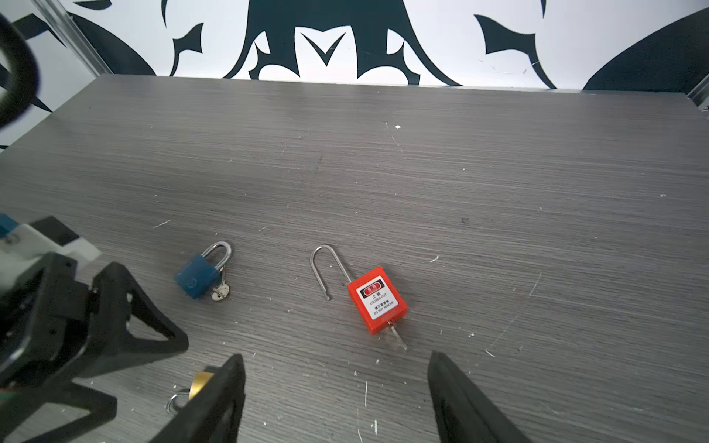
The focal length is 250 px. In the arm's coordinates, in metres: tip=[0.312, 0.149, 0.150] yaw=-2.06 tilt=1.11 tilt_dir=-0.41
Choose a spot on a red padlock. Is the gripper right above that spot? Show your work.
Red padlock: pixel (377, 298)
Going straight down, the gripper lands at: (361, 394)
Gap right in the picture ~ 0.020 m
Gap up in the picture ~ 0.067 m
Picture right, in the arm's axes = (cos(yaw), sin(yaw)) = (cos(-2.06), sin(-2.06)) = (-0.470, -0.883)
Picture up, in the arm's axes = (-sin(yaw), cos(yaw)) = (0.883, -0.470)
Move = gap right * picture right + gap up * picture up = 0.020 * (-0.470, -0.883) + 0.067 * (0.883, -0.470) = (0.050, -0.049) m
New position = tip + move = (0.312, 0.149) + (0.050, -0.049) = (0.362, 0.100) m
Length of the move = sqrt(0.050**2 + (-0.049)**2) = 0.070 m
Lined up (within 0.02 m)? 0.070 >= 0.02, so no
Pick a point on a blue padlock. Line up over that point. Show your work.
Blue padlock: pixel (195, 278)
Going straight down, the gripper lands at: (361, 394)
Gap right in the picture ~ -0.171 m
Gap up in the picture ~ 0.099 m
Picture right, in the arm's axes = (cos(yaw), sin(yaw)) = (cos(-2.06), sin(-2.06)) = (-0.470, -0.883)
Picture up, in the arm's axes = (-sin(yaw), cos(yaw)) = (0.883, -0.470)
Move = gap right * picture right + gap up * picture up = -0.171 * (-0.470, -0.883) + 0.099 * (0.883, -0.470) = (0.168, 0.104) m
New position = tip + move = (0.312, 0.149) + (0.168, 0.104) = (0.480, 0.253) m
Length of the move = sqrt(0.168**2 + 0.104**2) = 0.198 m
Lined up before the move (within 0.02 m)? 0.198 >= 0.02, so no
